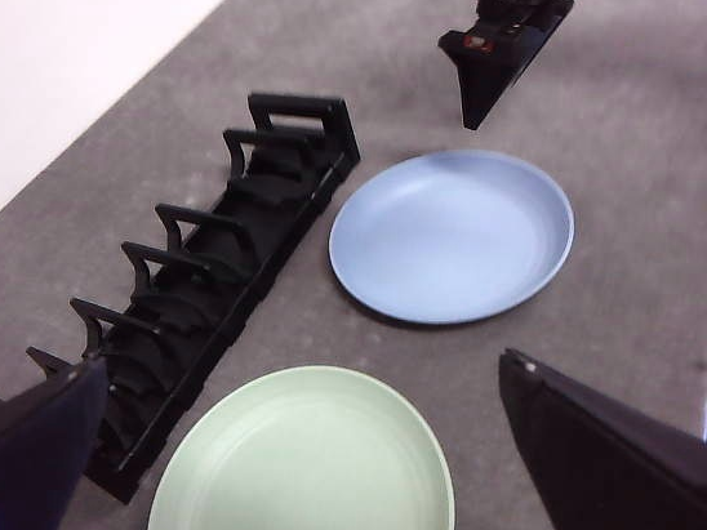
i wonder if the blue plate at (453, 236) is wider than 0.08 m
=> yep
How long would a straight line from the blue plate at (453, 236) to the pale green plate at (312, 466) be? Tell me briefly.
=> 0.231 m or so.
